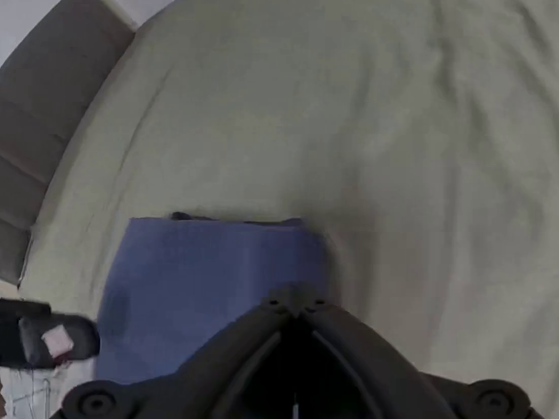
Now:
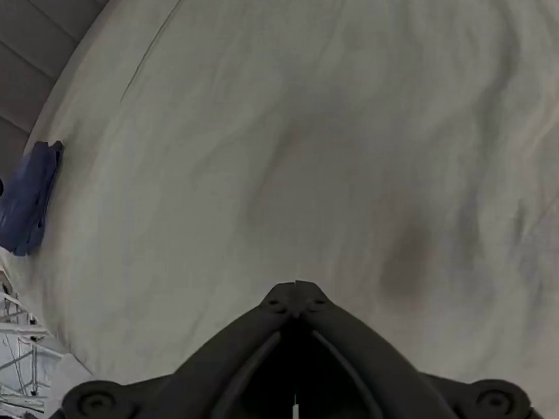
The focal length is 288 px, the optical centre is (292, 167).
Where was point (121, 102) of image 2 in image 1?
[122, 161]
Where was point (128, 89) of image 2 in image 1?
[127, 151]
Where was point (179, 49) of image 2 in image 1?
[162, 120]
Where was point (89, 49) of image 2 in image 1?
[96, 115]
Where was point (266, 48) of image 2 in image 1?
[214, 118]
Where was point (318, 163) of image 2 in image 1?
[235, 194]
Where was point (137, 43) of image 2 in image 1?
[133, 114]
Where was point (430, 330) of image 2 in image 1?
hidden
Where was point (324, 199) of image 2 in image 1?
[236, 215]
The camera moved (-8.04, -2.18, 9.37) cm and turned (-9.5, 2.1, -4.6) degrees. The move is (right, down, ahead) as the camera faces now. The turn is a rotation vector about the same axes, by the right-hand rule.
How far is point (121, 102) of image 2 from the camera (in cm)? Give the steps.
Same point in image 1: (122, 161)
Lens distortion: too large to triangulate
Depth by eye ≈ 32.3 cm
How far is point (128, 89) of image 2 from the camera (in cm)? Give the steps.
Same point in image 1: (127, 151)
Lens distortion: too large to triangulate
Depth by eye ≈ 32.7 cm
